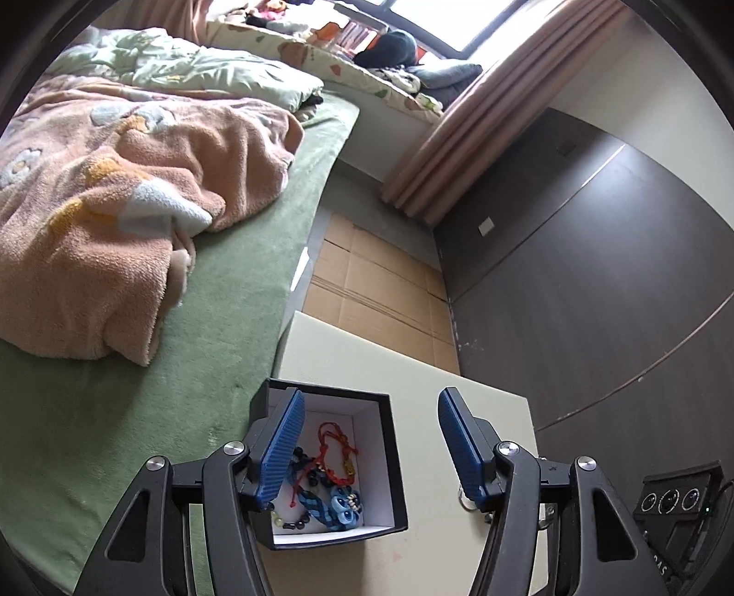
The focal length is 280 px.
<question>distance camera the spot at (586, 444)
(Unit: cm)</question>
<answer>51.3 cm</answer>
<question>What's the depth to the spot at (218, 281), in cm?</question>
<answer>26.3 cm</answer>
<question>How far does the spot at (565, 113) lie from the point of view of this shot, in cm?</question>
<answer>99.6 cm</answer>
<question>What's the depth to the spot at (518, 220), in cm?</question>
<answer>113.4 cm</answer>
<question>Find the depth of the spot at (485, 162). (Unit: cm)</question>
<answer>136.7 cm</answer>
<question>Is the spot at (191, 149) set back farther from the camera than the spot at (590, 196)? (yes/no)</question>
<answer>No</answer>
<question>Tell me the distance between the spot at (586, 444) and the spot at (191, 149). (Unit: cm)</question>
<answer>100.4 cm</answer>
